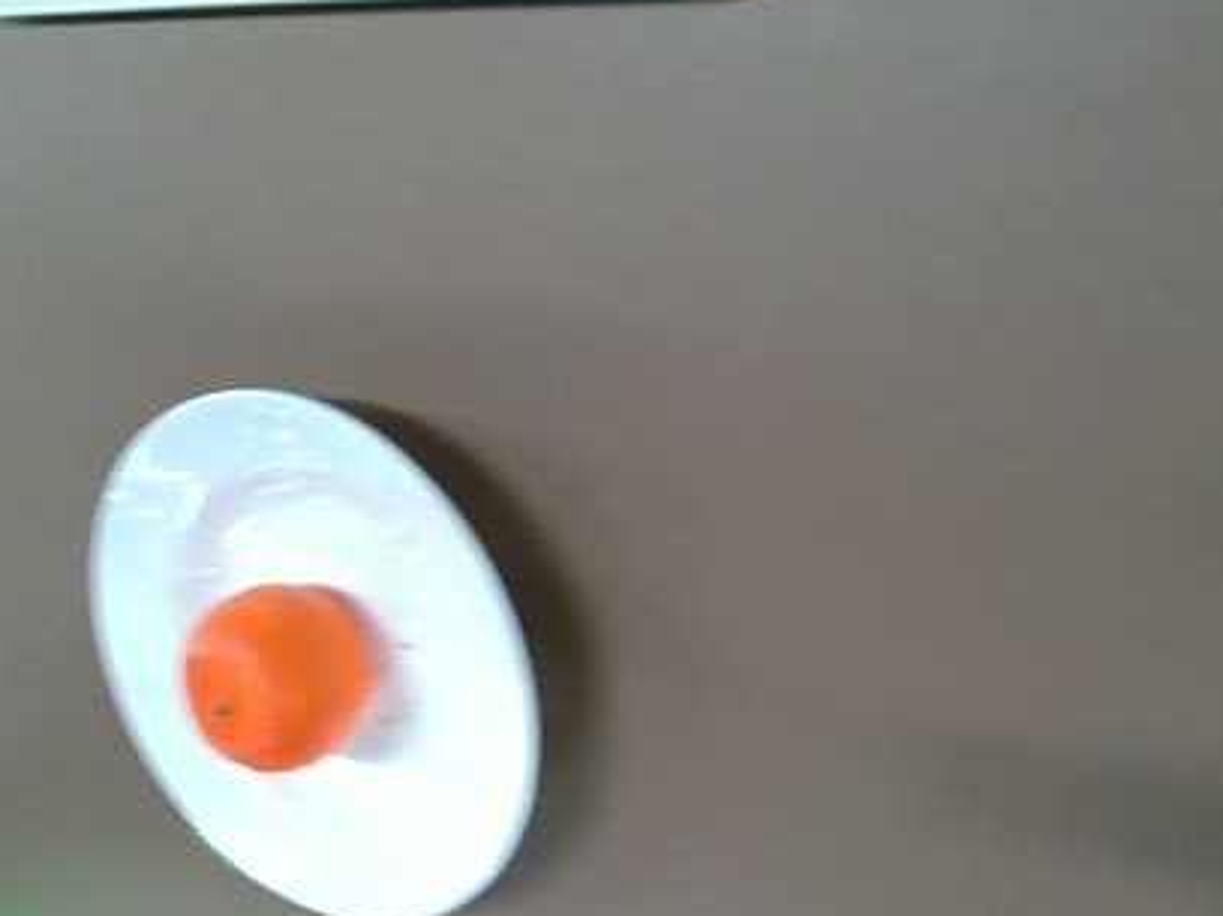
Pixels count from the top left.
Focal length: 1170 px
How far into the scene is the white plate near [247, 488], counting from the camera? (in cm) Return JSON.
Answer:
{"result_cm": 47.0}
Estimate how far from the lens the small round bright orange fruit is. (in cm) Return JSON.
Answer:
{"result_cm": 43.4}
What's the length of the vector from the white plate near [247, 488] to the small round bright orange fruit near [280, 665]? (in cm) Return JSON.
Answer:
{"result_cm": 8.1}
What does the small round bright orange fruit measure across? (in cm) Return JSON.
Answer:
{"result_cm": 7.2}
